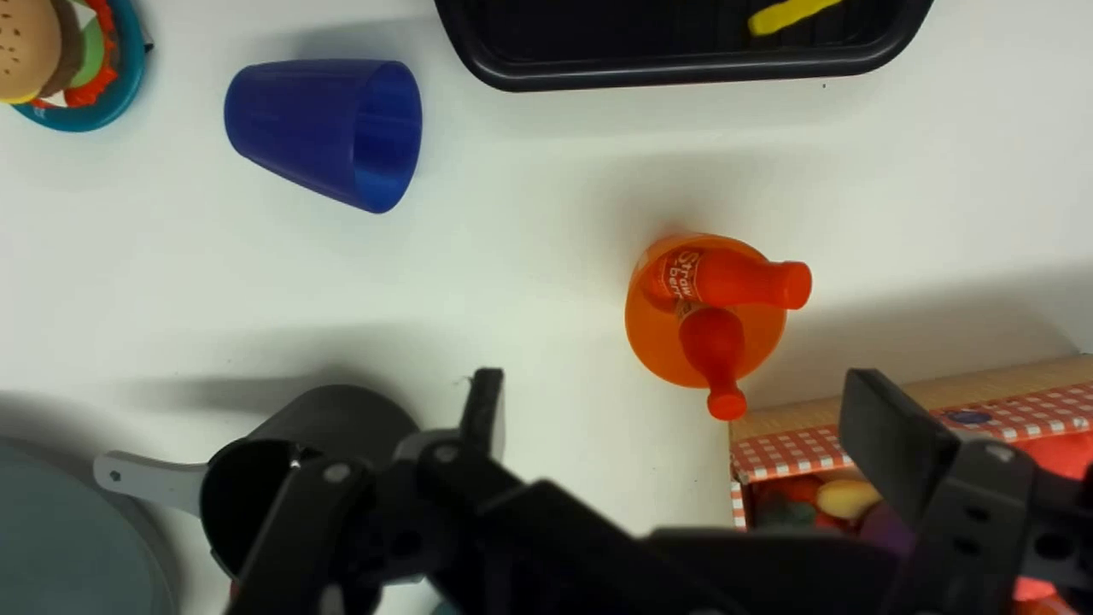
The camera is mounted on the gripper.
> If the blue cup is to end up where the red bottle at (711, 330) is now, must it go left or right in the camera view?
Right.
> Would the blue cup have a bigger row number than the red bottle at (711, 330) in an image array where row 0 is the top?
No.
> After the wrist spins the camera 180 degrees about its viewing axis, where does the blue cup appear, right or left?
Right.
